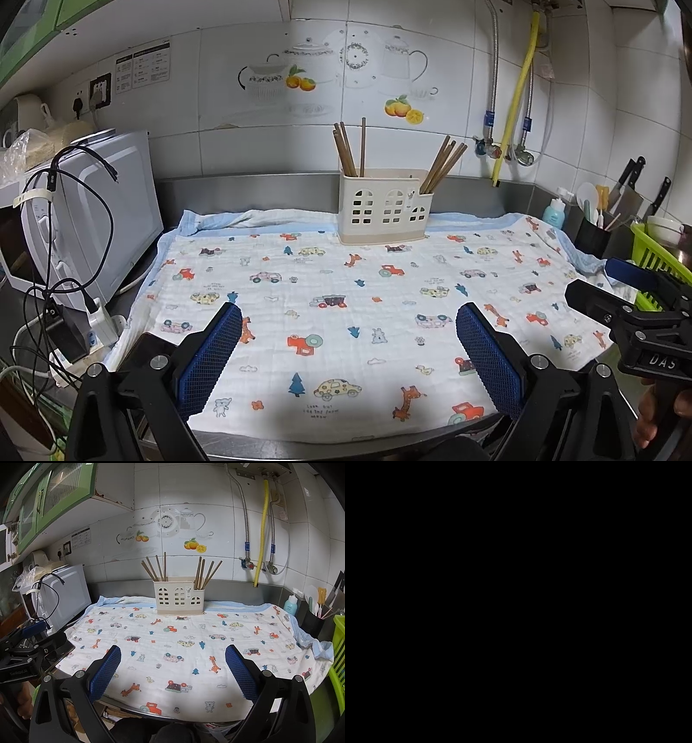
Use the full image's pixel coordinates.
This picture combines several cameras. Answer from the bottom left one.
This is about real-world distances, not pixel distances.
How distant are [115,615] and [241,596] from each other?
0.601m

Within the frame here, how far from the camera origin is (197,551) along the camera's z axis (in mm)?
543

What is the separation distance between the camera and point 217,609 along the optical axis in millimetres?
565

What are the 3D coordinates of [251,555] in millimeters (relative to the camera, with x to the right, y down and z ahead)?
(366, -251, 500)

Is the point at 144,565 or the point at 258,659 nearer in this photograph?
the point at 258,659

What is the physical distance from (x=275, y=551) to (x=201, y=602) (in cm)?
47.0

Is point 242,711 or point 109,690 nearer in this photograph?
point 242,711

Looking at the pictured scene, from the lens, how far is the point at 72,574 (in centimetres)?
49.7

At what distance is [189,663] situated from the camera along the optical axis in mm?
323

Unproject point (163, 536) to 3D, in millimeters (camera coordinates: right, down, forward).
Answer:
(-39, -330, 530)

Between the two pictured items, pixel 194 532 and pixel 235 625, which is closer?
pixel 235 625

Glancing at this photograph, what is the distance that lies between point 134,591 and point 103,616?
0.198 metres

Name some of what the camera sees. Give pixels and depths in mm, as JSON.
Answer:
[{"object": "cream caddy", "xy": [178, 598], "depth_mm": 504}]

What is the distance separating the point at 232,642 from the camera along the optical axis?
0.377 metres

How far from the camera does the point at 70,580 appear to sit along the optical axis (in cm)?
49.1

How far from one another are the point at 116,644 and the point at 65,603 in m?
0.361

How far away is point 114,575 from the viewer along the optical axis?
0.654 m

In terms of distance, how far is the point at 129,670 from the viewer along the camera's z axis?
303mm
